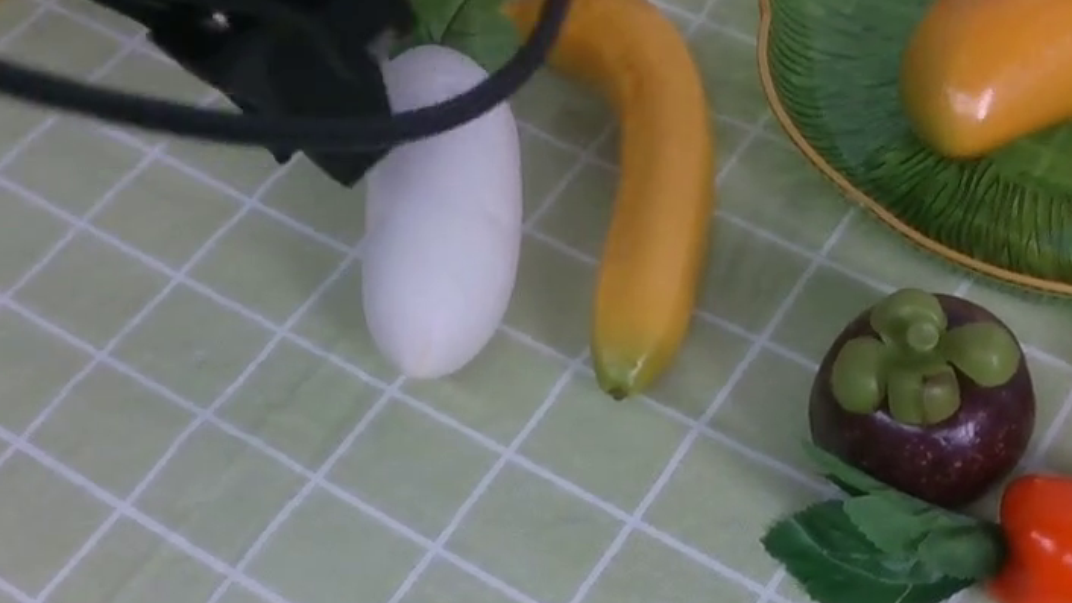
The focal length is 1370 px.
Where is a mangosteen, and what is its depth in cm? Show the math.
Position in the image: (923, 391)
Opposite edges: (833, 345), (1028, 443)
Span in the image = sqrt((1028 - 833)^2 + (443 - 345)^2) = 218 px
Physical span ≈ 6.2 cm
Depth = focal length * physical span / span in the image = 1370 * 6.2 / 218 = 39.0 cm
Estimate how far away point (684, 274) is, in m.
0.443
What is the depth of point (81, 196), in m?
0.519
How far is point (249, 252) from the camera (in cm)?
49.8
